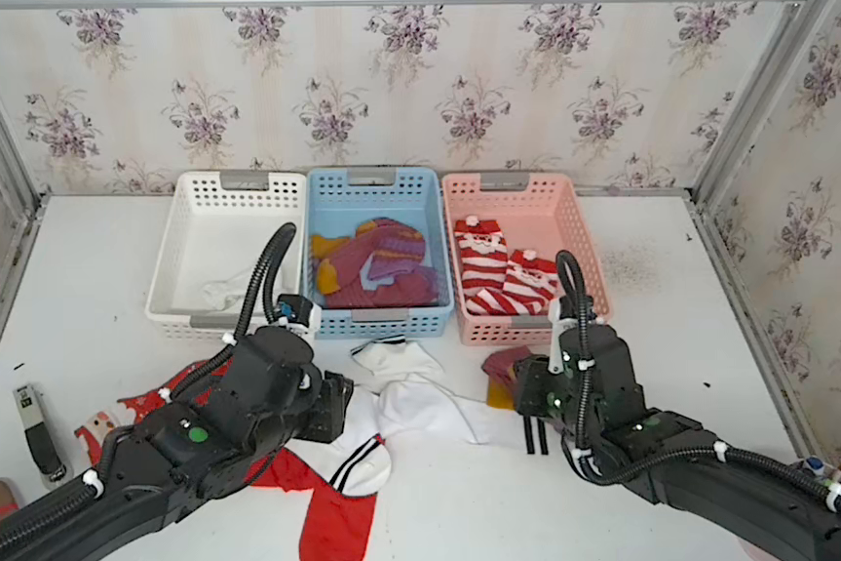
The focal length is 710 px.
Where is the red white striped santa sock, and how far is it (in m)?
(483, 241), 1.130 m
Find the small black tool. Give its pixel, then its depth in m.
(28, 406), 0.921 m
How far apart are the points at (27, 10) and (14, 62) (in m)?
0.095
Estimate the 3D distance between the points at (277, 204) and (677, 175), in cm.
70.2
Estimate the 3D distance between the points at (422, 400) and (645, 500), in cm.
35.5
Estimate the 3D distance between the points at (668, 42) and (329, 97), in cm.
51.7
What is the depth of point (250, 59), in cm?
106.9
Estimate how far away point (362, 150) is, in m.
1.197
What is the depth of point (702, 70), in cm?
108.9
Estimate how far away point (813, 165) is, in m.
1.010
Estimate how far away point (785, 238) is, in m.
1.071
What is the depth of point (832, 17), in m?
0.962
